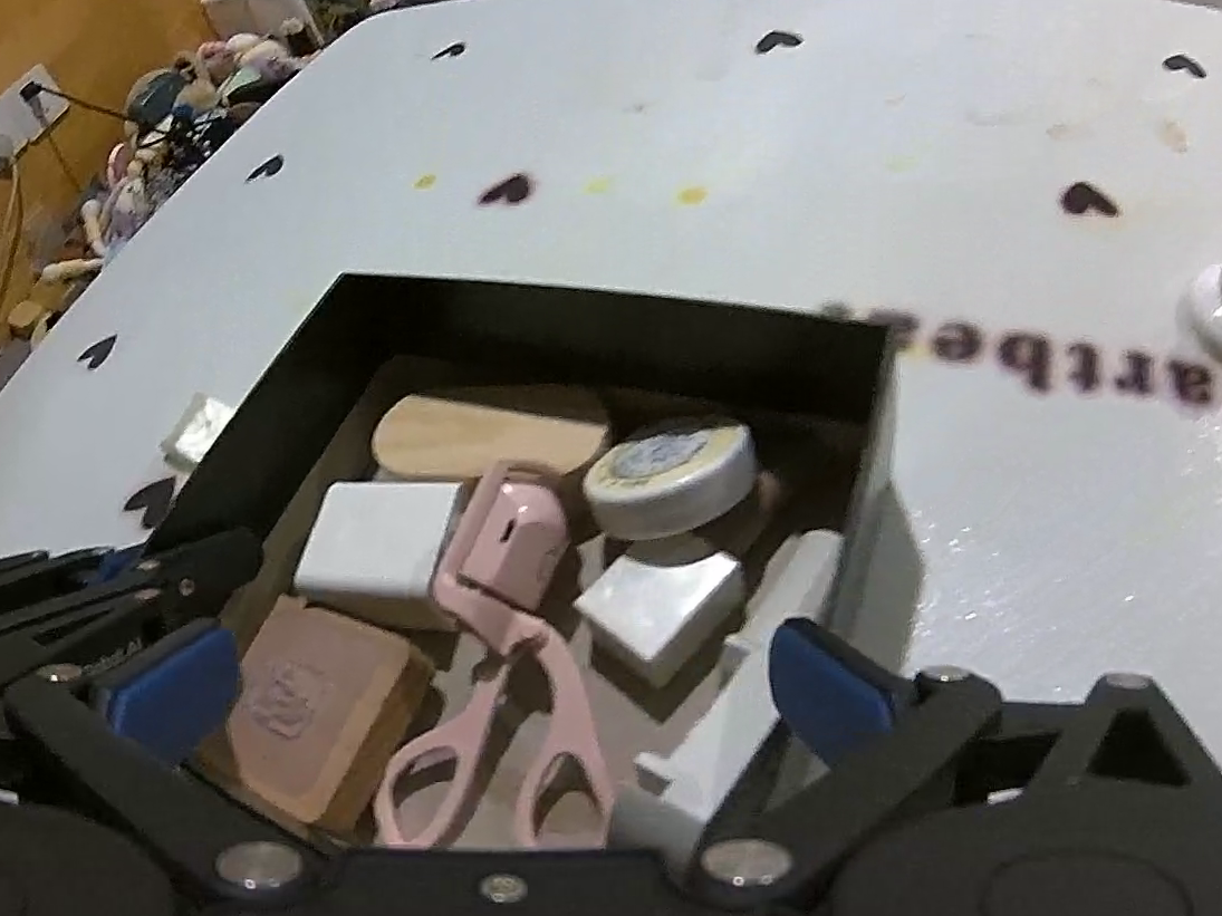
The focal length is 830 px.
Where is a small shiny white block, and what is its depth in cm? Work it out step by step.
Location: (661, 608)
Edges: (611, 653), (703, 558)
Span in pixels = √((703 − 611)² + (653 − 558)²) = 132 px
Real span ≈ 3.7 cm
Depth = focal length × real span ÷ span in pixels = 830 × 3.7 ÷ 132 = 23.3 cm
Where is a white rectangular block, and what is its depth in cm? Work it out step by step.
Location: (382, 549)
Edges: (371, 618), (383, 483)
Span in pixels = √((383 − 371)² + (618 − 483)²) = 136 px
Real span ≈ 4.5 cm
Depth = focal length × real span ÷ span in pixels = 830 × 4.5 ÷ 136 = 27.5 cm
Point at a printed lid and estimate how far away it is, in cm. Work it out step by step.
Location: (671, 475)
Edges: (589, 506), (756, 458)
Span in pixels = √((756 − 589)² + (506 − 458)²) = 174 px
Real span ≈ 5.0 cm
Depth = focal length × real span ÷ span in pixels = 830 × 5.0 ÷ 174 = 23.9 cm
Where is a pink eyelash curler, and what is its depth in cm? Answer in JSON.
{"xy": [509, 653], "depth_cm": 23.0}
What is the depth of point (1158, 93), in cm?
31.9
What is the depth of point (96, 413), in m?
0.423
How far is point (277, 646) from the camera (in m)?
0.257
